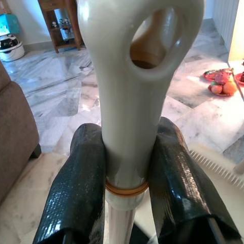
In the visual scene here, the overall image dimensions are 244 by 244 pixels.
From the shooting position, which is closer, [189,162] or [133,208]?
[189,162]

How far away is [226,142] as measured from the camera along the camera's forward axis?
1.035m

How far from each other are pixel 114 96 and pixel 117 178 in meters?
0.039

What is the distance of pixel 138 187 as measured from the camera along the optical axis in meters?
0.093

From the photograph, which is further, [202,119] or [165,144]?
[202,119]

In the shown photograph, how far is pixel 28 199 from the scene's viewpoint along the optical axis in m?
0.942

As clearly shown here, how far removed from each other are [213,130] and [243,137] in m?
0.134

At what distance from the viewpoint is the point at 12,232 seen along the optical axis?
2.741 ft

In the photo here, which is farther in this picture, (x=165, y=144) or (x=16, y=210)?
(x=16, y=210)

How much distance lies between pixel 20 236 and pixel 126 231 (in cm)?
88.0

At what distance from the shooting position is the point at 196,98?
4.407ft

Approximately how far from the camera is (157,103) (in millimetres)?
70

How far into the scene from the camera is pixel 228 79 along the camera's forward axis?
129.0 centimetres

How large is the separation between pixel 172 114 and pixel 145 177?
120.3cm

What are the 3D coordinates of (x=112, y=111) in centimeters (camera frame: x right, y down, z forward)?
(-0.3, -0.3, 6.9)

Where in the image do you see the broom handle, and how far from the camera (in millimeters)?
(131, 101), 64 millimeters

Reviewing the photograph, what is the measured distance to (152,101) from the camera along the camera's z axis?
67mm

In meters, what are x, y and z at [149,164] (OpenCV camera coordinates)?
(0.011, 0.017, 0.085)
